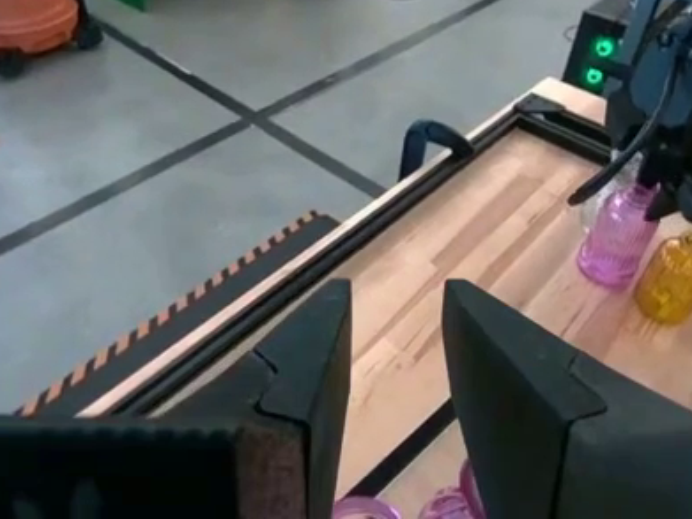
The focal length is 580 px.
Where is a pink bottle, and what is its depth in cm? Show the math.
Position in the image: (618, 238)
Endpoints: (596, 223), (647, 246)
Apparent span = √((647 - 596)² + (246 - 223)²) = 56 px
Real span ≈ 5.7 cm
Distance from the camera = focal length · real span / apparent span = 580 · 5.7 / 56 = 59.0 cm
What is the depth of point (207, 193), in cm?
205.5
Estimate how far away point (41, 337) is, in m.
1.563
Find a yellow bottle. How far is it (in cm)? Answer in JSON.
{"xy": [680, 273], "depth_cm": 57.5}
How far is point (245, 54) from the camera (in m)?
2.887
